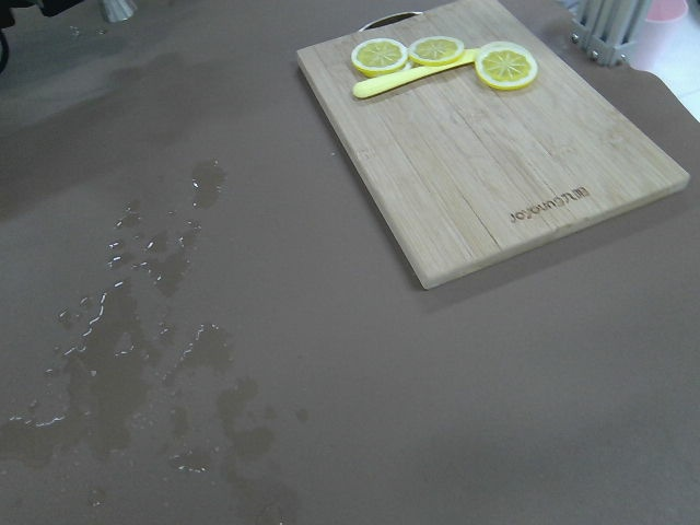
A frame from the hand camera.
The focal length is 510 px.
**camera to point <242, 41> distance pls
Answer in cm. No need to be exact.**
61 cm

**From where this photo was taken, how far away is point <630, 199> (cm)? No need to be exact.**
40 cm

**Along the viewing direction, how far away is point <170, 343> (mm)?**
386 mm

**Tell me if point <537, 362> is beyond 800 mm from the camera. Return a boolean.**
false

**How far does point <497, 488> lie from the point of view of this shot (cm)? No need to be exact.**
31 cm

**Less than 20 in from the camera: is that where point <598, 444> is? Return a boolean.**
true

